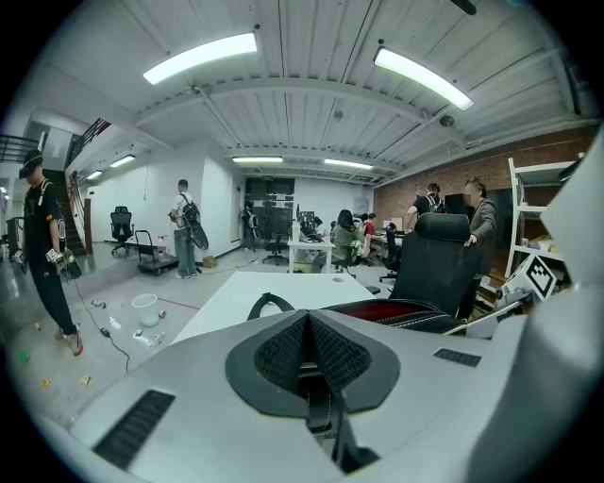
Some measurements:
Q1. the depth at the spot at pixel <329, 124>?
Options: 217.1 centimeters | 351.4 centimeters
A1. 217.1 centimeters

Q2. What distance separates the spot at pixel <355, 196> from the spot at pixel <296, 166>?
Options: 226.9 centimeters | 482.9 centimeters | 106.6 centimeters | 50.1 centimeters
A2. 226.9 centimeters

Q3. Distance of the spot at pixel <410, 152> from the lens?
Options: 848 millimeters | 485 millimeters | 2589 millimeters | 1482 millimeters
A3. 2589 millimeters

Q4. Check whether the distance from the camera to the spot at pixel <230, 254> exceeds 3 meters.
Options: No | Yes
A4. Yes

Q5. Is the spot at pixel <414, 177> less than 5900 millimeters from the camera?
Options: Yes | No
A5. Yes

